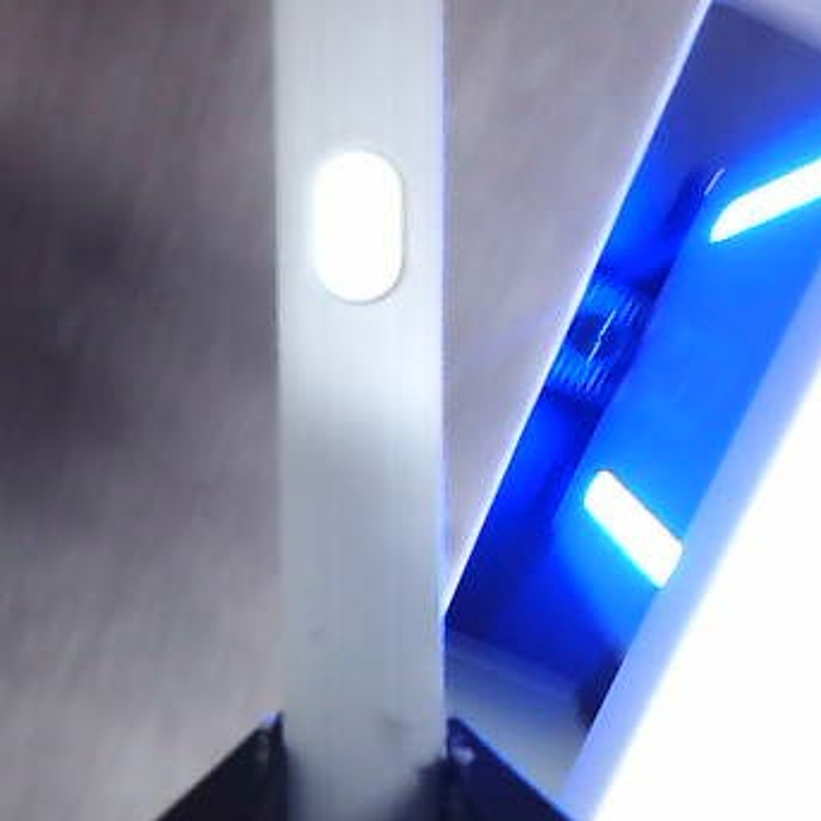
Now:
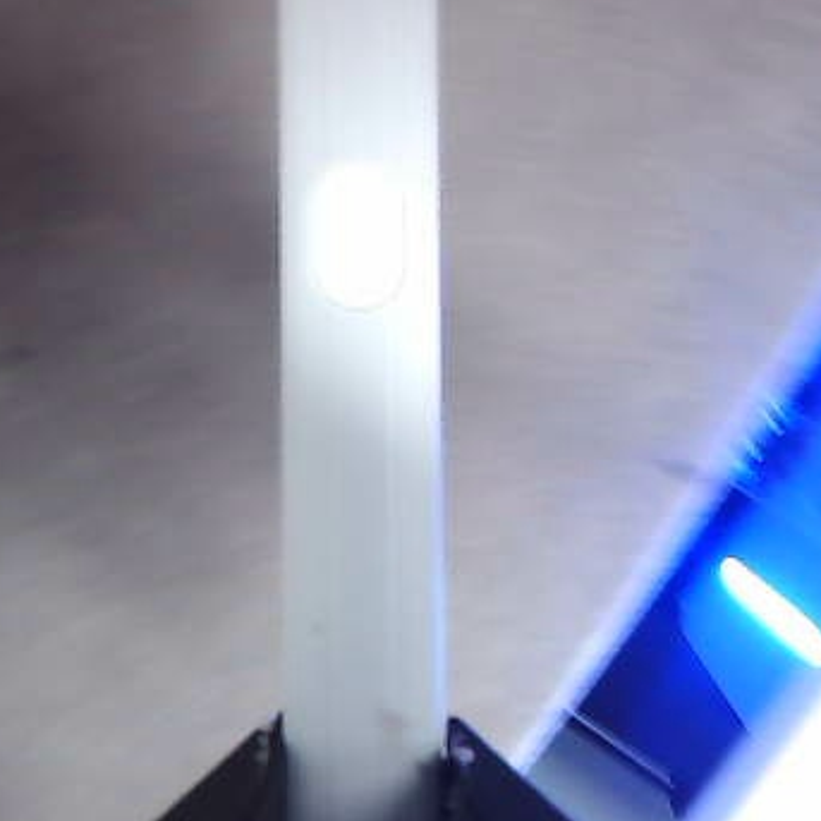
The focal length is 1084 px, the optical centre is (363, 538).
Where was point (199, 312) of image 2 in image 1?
out of view
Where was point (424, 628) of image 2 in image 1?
moved
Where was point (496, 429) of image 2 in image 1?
[205, 542]
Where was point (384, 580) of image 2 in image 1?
moved
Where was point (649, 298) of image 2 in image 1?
hidden
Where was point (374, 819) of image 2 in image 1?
moved
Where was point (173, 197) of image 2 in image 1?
out of view
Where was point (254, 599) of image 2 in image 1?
out of view
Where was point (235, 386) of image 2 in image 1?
out of view
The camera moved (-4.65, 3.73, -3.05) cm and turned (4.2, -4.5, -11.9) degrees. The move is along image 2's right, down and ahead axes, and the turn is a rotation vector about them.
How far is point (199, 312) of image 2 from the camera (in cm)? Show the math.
In image 1: out of view, so can't triangulate
Estimated depth: about 25.1 cm
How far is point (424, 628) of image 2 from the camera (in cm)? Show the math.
In image 1: it moved, so can't triangulate
Estimated depth: about 11.4 cm
